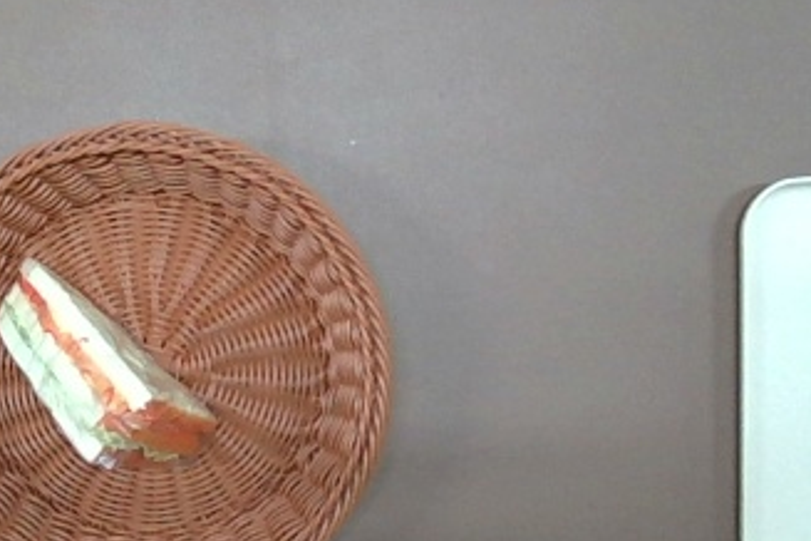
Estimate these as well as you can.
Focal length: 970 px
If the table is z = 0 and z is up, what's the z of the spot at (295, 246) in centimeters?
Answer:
2.7
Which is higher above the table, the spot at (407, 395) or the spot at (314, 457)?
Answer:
spot at (314, 457)
